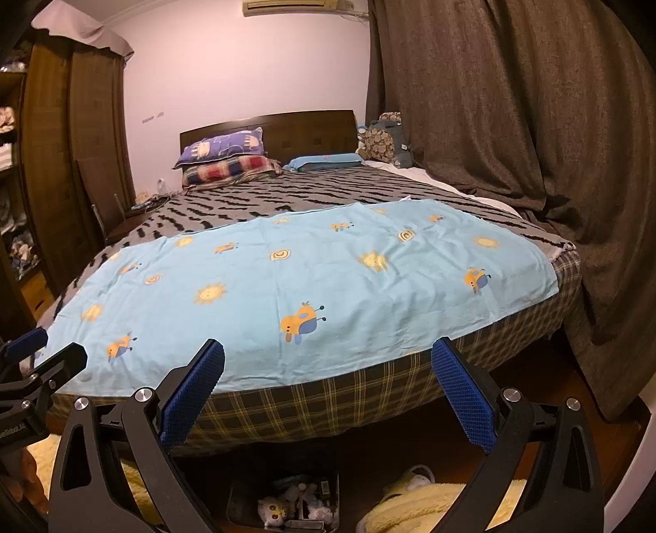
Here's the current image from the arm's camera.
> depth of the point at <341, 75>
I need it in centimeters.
It's about 177.9 cm away.
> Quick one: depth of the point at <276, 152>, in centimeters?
The point at <276, 152> sits about 188.5 cm away.
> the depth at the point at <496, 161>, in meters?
The camera is 0.905 m from the point at <496, 161>.
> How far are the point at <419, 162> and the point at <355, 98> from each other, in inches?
Looks like 37.4 in.
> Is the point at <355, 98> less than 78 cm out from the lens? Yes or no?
no
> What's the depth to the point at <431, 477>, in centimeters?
Maybe 43.6 cm.
